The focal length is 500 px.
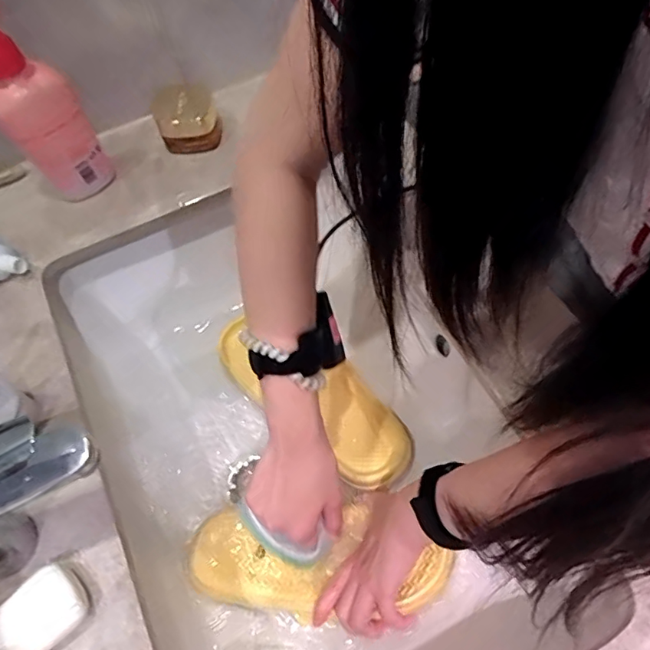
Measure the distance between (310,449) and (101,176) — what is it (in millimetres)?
361

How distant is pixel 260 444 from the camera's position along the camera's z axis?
1.891ft

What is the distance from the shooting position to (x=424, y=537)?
39.7cm

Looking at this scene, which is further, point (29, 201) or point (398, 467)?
point (29, 201)

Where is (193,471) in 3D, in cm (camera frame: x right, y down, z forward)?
(-14.6, 16.5, 55.9)

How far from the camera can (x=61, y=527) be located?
1.241ft

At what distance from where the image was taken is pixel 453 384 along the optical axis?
0.49m

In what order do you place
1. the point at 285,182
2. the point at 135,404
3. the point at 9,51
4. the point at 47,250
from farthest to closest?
the point at 135,404
the point at 47,250
the point at 9,51
the point at 285,182

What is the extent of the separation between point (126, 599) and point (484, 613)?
0.980 ft

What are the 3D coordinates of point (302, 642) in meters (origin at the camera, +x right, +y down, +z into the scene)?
(-0.021, 0.300, 0.457)

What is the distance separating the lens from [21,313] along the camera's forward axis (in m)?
0.48

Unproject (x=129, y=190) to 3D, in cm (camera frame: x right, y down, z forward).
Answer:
(-20.6, -14.1, 54.9)

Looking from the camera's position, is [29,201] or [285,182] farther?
[29,201]

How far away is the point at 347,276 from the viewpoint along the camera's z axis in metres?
0.56

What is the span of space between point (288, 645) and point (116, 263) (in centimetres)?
42.8

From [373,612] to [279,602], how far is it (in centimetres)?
9.0

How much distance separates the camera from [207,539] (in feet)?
1.63

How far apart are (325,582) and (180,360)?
304 mm

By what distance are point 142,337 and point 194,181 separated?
0.19 metres

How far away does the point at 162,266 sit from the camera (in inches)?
23.15

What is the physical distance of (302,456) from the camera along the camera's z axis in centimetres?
40.8

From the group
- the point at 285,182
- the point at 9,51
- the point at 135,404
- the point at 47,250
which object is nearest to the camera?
the point at 285,182
